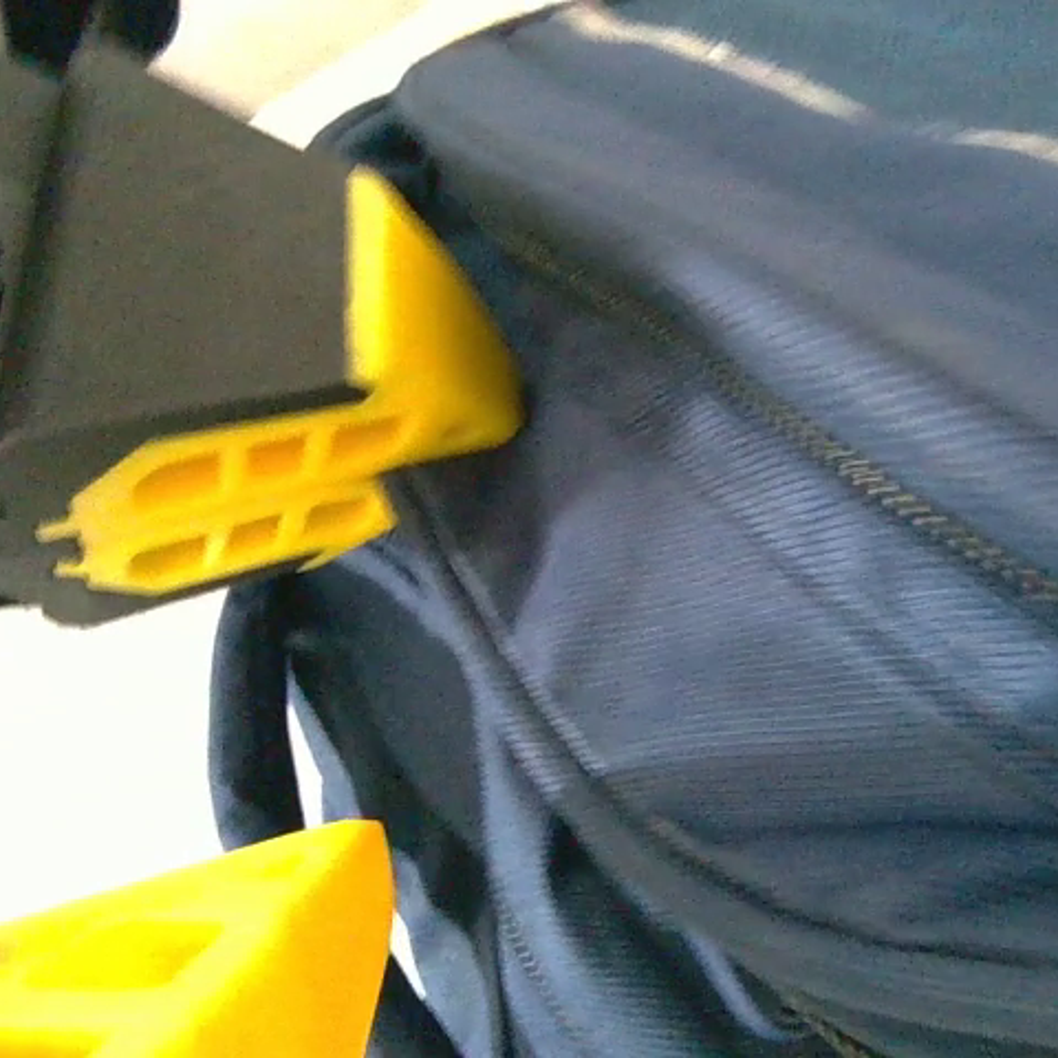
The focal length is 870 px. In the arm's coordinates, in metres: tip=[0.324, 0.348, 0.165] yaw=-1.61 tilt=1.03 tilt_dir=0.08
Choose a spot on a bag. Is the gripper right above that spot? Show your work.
Bag: pixel (865, 688)
Spot straight below the gripper: (659, 878)
Gap right in the picture ≈ 0.024 m
Gap up in the picture ≈ 0.015 m
Picture right, in the arm's axes = (cos(yaw), sin(yaw)) = (cos(-1.61), sin(-1.61)) = (-0.039, -0.999)
Picture up, in the arm's axes = (-sin(yaw), cos(yaw)) = (0.999, -0.039)
Move = gap right × picture right + gap up × picture up = 0.024 × (-0.039, -0.999) + 0.015 × (0.999, -0.039) = (0.014, -0.025) m
Goal = tip + move = (0.324, 0.348) + (0.014, -0.025) = (0.338, 0.323) m
Distance to move = √(0.014² + (-0.025)²) = 0.029 m
Lined up (within 0.02 m)? 0.029 ≥ 0.02, so no
